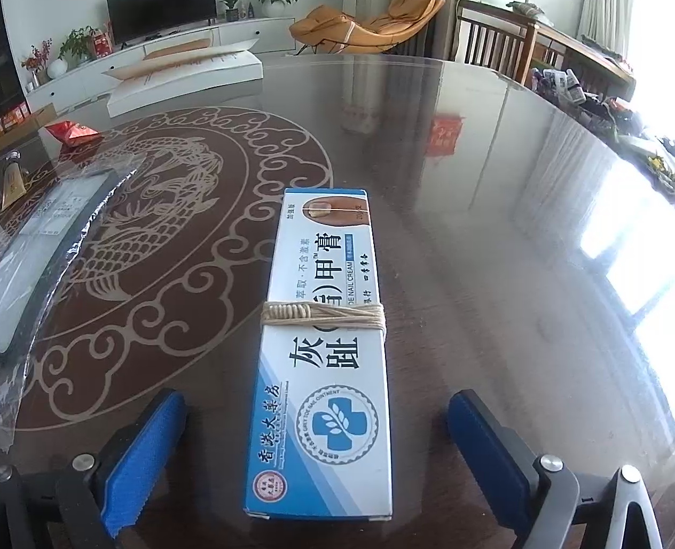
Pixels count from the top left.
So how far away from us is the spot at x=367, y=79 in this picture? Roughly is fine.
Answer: About 0.37 m.
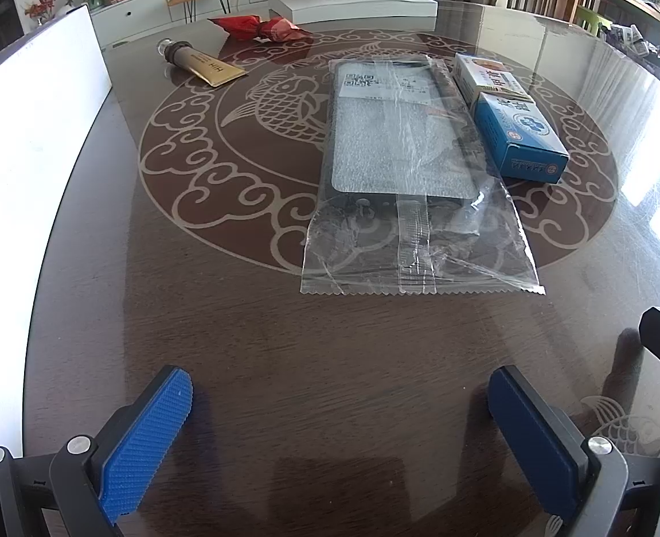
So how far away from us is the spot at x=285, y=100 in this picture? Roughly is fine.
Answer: About 0.22 m.
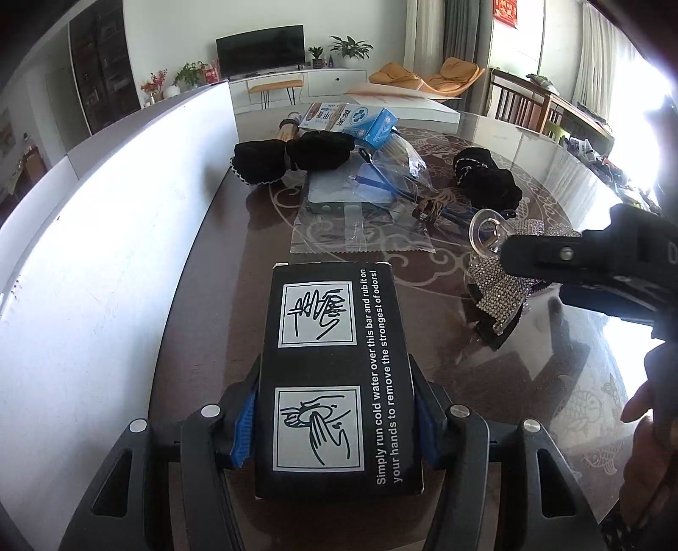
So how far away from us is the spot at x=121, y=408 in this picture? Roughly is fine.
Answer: About 0.09 m.
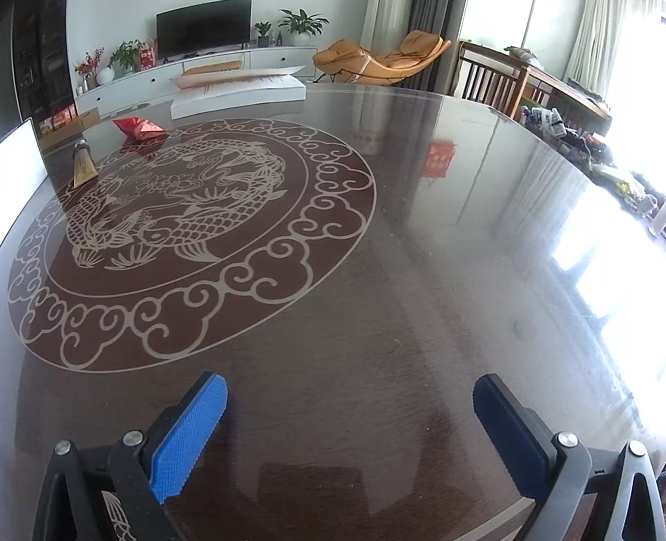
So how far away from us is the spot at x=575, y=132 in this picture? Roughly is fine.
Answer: About 0.61 m.
